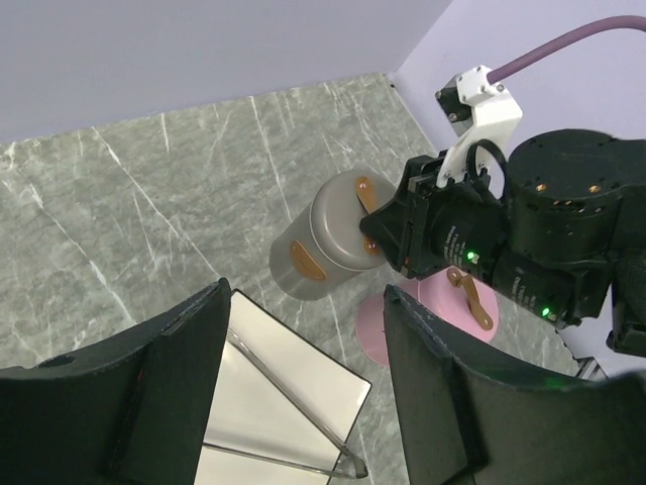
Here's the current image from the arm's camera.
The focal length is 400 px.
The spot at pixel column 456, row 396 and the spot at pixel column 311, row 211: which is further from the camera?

The spot at pixel column 311, row 211

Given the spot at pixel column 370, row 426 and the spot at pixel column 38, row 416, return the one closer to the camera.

The spot at pixel column 38, row 416

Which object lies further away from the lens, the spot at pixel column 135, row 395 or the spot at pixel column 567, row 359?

The spot at pixel column 567, row 359

